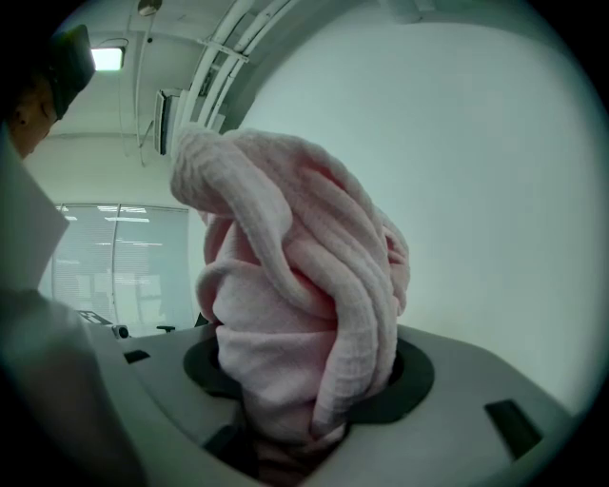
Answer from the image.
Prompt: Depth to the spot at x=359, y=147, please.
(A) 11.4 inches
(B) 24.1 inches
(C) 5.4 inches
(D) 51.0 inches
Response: A

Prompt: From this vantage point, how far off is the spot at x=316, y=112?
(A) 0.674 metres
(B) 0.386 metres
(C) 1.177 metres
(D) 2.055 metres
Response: B

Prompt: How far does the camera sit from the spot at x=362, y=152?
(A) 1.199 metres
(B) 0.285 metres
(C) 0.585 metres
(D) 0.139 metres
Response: B

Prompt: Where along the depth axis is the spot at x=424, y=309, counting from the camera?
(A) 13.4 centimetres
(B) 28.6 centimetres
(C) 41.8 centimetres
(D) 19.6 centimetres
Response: D

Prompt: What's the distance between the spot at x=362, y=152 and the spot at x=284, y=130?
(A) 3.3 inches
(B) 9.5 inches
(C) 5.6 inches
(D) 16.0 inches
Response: D

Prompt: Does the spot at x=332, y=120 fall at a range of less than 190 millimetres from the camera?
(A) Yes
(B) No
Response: B

